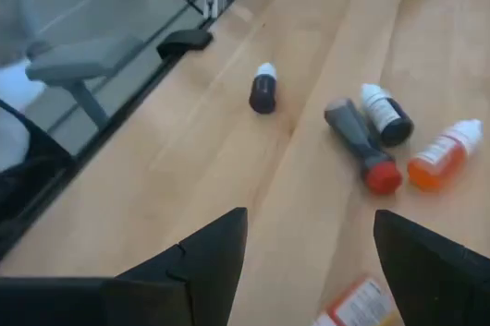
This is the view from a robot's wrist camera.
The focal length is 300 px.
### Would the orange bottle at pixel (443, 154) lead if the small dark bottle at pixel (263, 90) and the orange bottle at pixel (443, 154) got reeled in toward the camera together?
yes

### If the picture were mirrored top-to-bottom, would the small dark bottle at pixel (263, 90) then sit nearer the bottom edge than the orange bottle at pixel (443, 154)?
yes

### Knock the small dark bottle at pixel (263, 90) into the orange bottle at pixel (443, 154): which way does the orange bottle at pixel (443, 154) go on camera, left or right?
right

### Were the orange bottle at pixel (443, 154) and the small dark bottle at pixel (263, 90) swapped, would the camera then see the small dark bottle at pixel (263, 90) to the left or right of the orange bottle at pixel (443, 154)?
right

